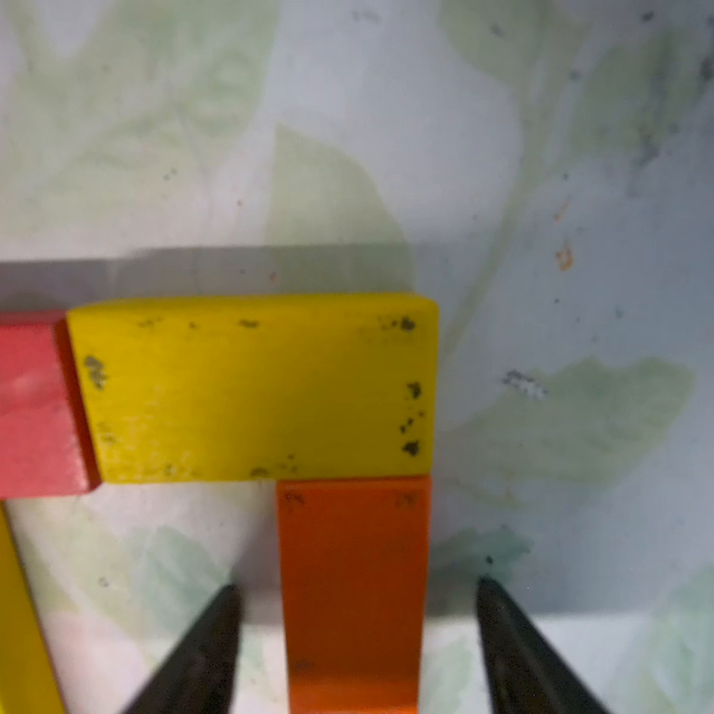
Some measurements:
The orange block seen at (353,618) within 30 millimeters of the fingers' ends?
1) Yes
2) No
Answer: 1) Yes
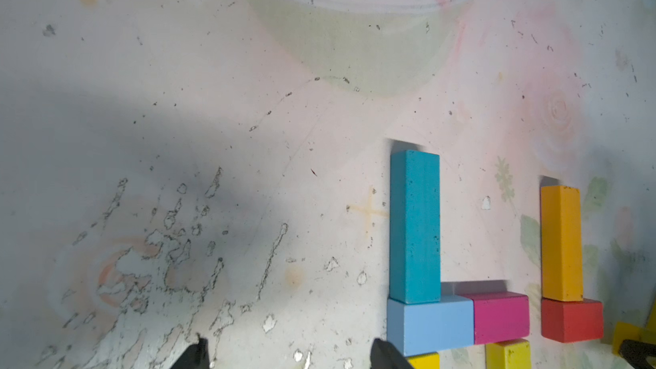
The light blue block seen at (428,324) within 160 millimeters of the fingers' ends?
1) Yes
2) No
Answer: 1) Yes
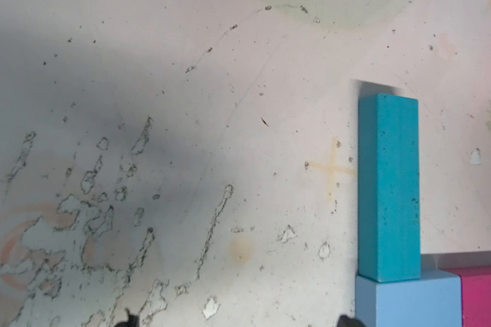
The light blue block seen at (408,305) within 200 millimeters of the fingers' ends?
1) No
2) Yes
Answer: 2) Yes
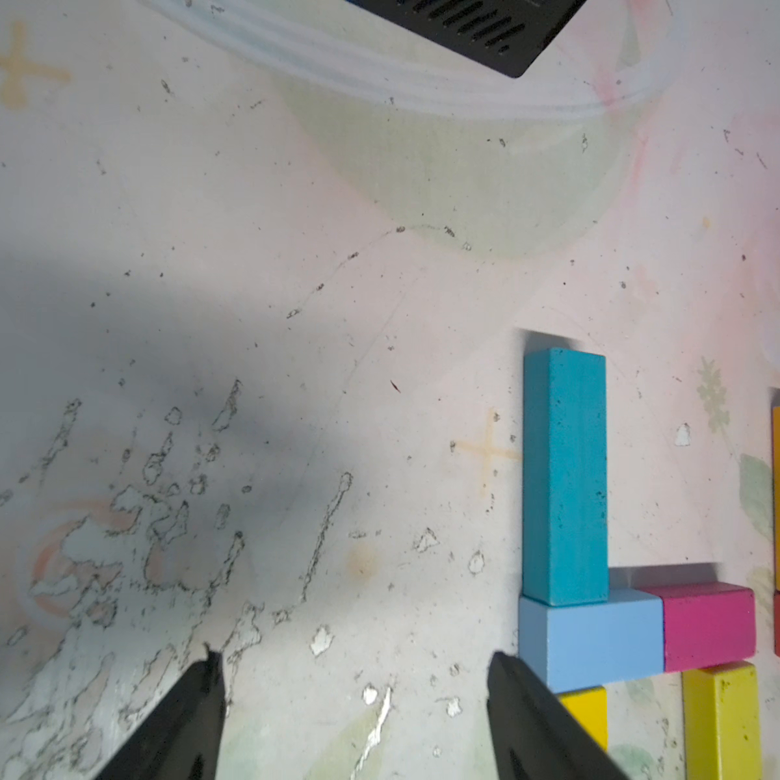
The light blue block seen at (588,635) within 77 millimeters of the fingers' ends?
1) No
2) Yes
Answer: 1) No
